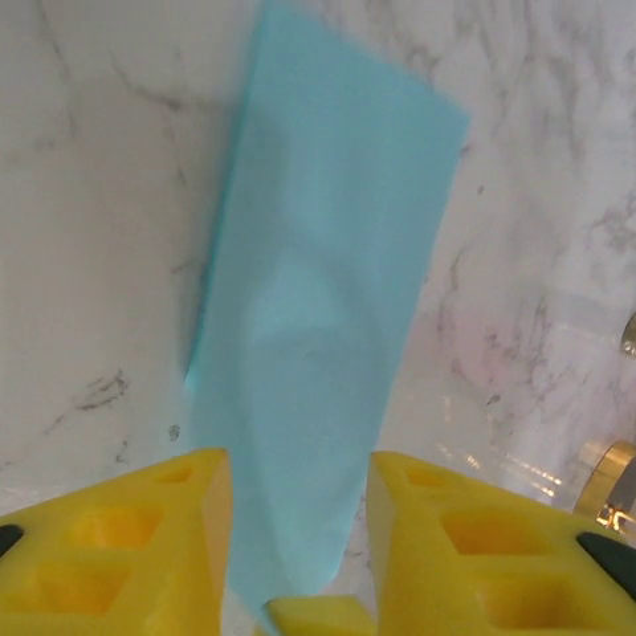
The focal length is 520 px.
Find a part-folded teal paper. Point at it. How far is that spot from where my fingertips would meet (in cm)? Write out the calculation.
Where the fingertips would meet: pixel (300, 477), depth ~ 9.5 cm
Part-folded teal paper: pixel (347, 146), depth ~ 15.8 cm
Forward = object depth - fingertip depth = 15.8 - 9.5 = 6.3 cm
Right of the fingertips ~ 1.5 cm
Down from the fingertips ~ -8.1 cm
Distance = sqrt(forward**2 + right**2 + down**2) = sqrt(6.3**2 + 1.5**2 + (-8.1)**2) = 10.4 cm
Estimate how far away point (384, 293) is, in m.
0.19
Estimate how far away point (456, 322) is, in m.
0.23
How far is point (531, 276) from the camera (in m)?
0.27
